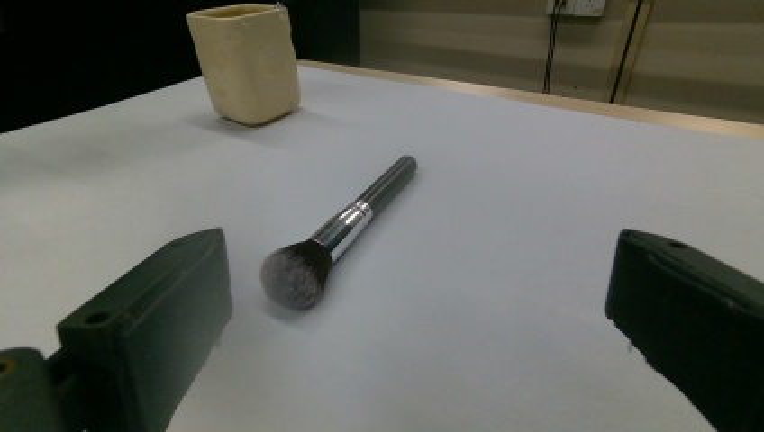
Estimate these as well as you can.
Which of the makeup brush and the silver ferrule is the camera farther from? the silver ferrule
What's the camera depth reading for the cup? around 36.6 centimetres
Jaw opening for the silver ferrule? around 1.8 centimetres
